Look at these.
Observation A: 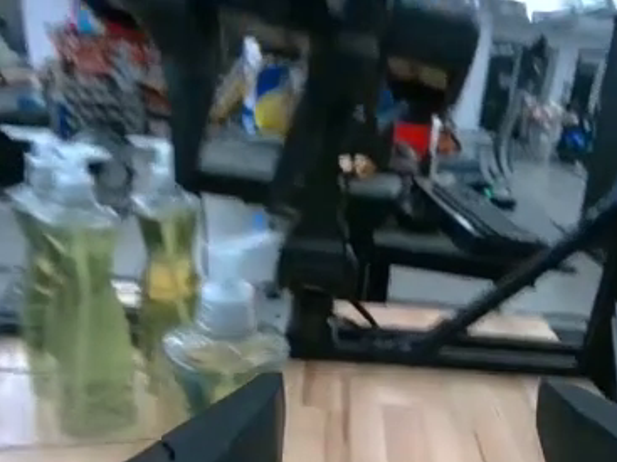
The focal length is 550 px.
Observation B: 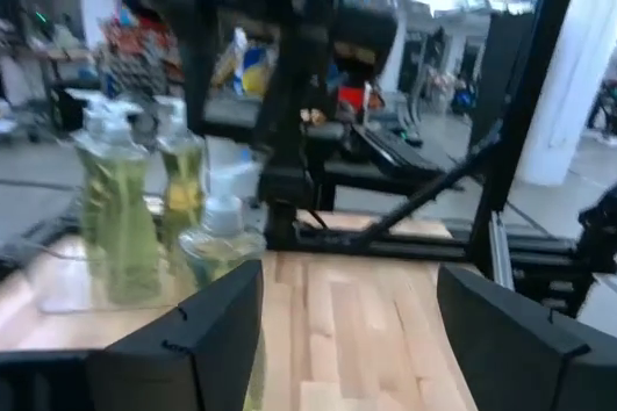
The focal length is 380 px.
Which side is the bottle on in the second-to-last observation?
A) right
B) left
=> B
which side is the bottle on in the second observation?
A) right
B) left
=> B
